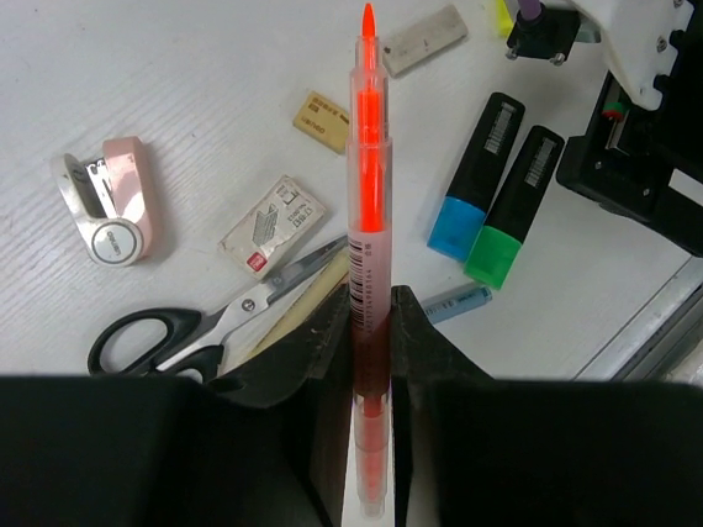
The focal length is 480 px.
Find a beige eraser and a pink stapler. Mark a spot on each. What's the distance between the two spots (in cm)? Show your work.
Beige eraser: at (322, 119), depth ≈ 27.2 cm
Pink stapler: at (107, 193), depth ≈ 24.2 cm
Difference across the image ≈ 11.4 cm
Depth difference = 27.2 - 24.2 = 3.0 cm
Total distance = sqrt(difference across the image^2 + depth difference^2) = sqrt(11.4^2 + 3.0^2) = 11.8 cm
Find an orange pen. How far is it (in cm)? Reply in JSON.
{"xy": [368, 147], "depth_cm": 9.7}
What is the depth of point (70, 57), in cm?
25.8
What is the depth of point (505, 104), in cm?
29.3
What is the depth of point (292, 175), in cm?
28.0
